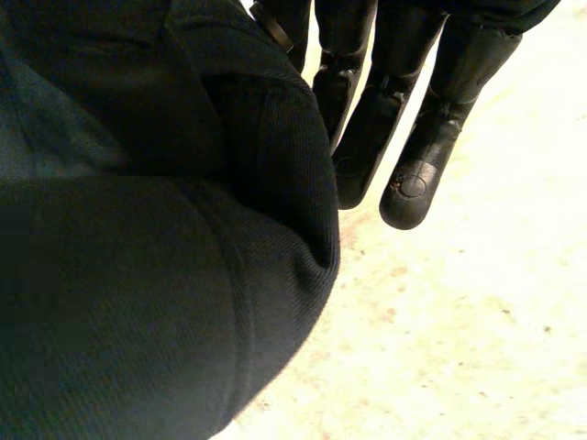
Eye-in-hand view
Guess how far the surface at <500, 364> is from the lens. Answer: Around 617 millimetres
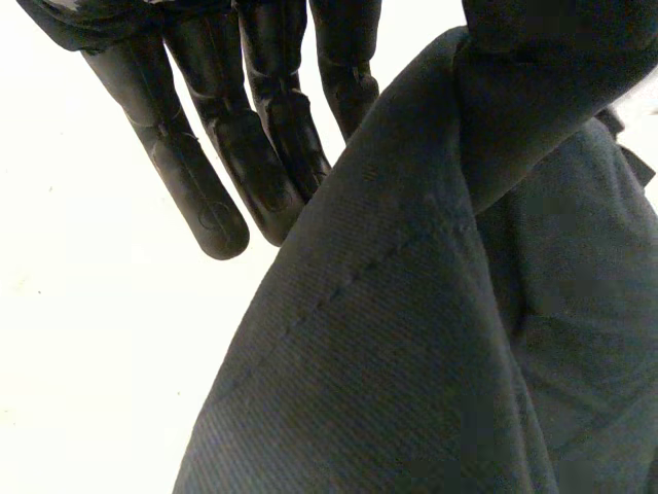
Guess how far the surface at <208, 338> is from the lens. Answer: Around 735 millimetres
